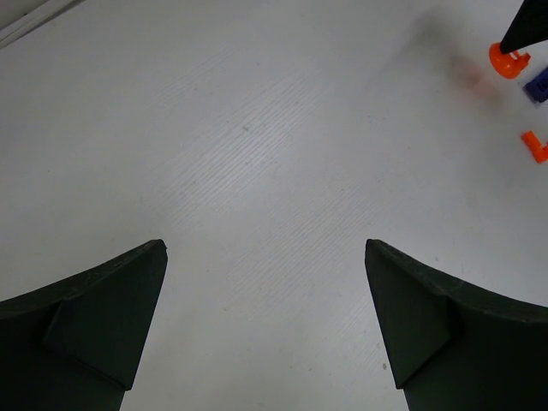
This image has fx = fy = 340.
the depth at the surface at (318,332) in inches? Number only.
13.2
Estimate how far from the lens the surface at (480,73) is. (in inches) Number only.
16.7
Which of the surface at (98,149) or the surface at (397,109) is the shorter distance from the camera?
surface at (98,149)
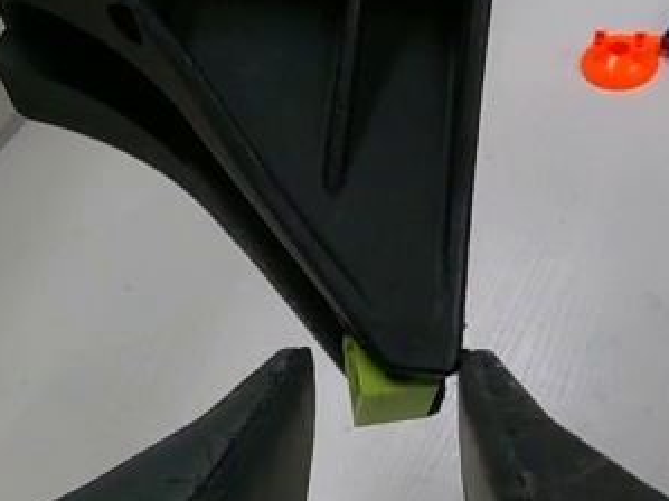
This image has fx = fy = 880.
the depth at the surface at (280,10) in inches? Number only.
6.4
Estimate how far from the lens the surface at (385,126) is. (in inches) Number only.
6.1
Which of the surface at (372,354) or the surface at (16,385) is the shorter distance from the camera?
surface at (372,354)
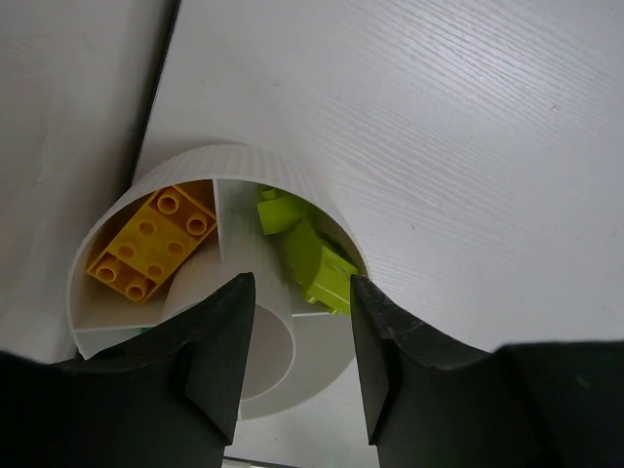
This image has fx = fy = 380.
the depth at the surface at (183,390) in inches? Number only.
2.8
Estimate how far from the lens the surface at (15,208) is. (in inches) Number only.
9.2
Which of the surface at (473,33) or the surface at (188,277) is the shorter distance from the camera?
surface at (188,277)
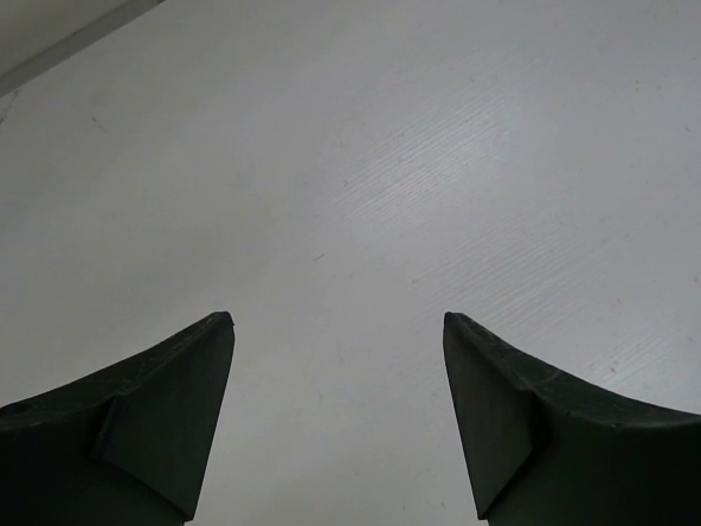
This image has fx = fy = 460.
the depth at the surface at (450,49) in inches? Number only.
16.0
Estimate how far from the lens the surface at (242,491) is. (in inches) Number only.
14.6
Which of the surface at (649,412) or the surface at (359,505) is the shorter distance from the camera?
surface at (649,412)
